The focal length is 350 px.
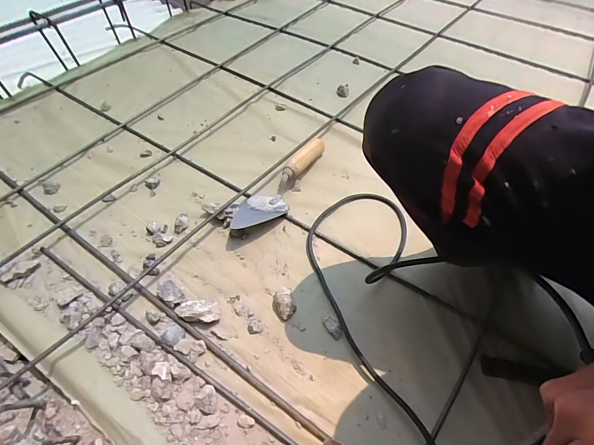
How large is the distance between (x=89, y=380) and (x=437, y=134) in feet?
1.623

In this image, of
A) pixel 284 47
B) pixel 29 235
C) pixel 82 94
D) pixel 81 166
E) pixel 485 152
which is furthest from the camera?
pixel 284 47

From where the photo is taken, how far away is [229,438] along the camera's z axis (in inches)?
16.41

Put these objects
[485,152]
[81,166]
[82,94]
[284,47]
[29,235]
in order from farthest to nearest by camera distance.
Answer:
[284,47] > [82,94] > [81,166] > [29,235] > [485,152]

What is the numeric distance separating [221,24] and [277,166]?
1.599 feet

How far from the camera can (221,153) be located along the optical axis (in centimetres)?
66.6

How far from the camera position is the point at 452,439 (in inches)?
16.76

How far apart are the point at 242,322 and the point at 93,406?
0.205 meters

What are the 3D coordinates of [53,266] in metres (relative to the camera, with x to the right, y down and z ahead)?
(-0.367, 0.066, 0.520)

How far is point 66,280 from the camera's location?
0.509 m

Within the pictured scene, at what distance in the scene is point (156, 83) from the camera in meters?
0.746

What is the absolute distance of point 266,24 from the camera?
0.895 meters

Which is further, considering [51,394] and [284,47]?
[284,47]

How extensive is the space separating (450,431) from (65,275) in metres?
0.571

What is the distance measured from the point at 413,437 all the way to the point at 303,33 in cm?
89.9

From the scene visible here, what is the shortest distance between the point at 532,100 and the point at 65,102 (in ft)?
2.605

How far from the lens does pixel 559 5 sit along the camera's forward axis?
957 mm

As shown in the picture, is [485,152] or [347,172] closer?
[485,152]

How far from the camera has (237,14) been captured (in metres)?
0.885

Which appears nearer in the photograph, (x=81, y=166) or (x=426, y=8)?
(x=81, y=166)

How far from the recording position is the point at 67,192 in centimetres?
59.0

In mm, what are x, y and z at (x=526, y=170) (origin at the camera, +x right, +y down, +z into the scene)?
(189, -43, 284)

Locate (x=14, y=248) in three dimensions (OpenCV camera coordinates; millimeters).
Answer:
(-435, 40, 531)
